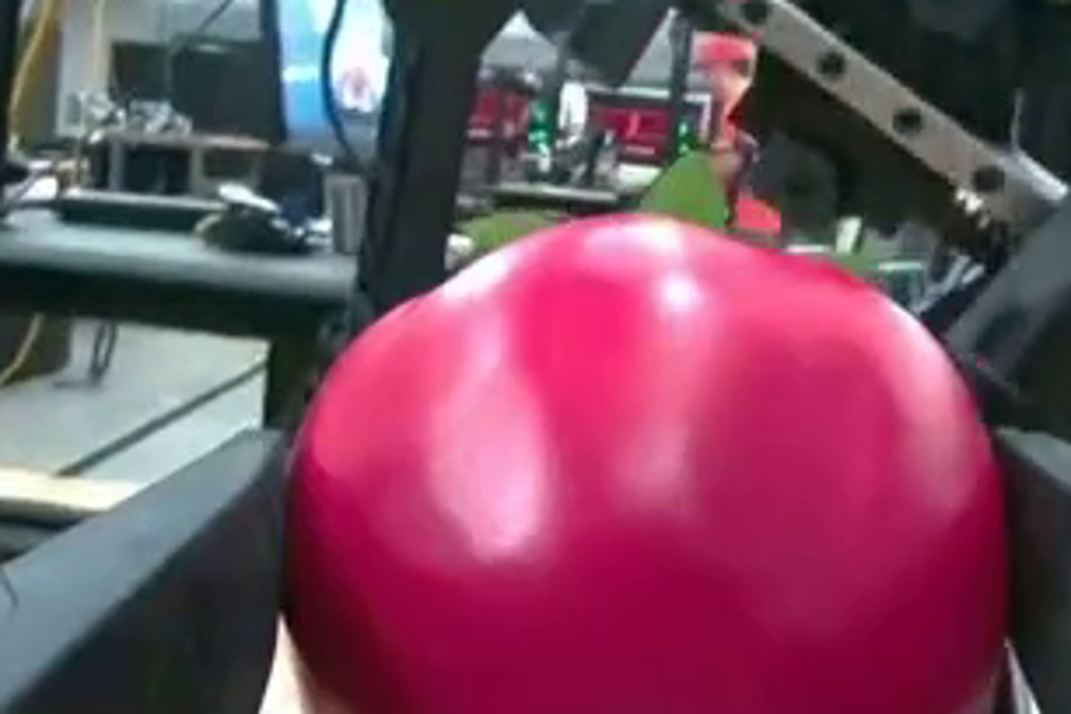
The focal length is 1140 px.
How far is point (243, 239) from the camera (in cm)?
111.6
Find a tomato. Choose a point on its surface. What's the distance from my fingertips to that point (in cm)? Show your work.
Where the fingertips would meet: pixel (643, 478), depth: about 11.0 cm
Tomato: pixel (649, 484), depth: about 8.3 cm
Ahead = object depth - fingertip depth = 8.3 - 11.0 = -2.7 cm
Right of the fingertips: about -0.2 cm
Down from the fingertips: about -0.4 cm
Straight-line distance = sqrt(ahead^2 + right^2 + down^2) = sqrt((-2.7)^2 + (-0.2)^2 + (-0.4)^2) = 2.7 cm
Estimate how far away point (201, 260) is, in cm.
102.7
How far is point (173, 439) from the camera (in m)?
3.593
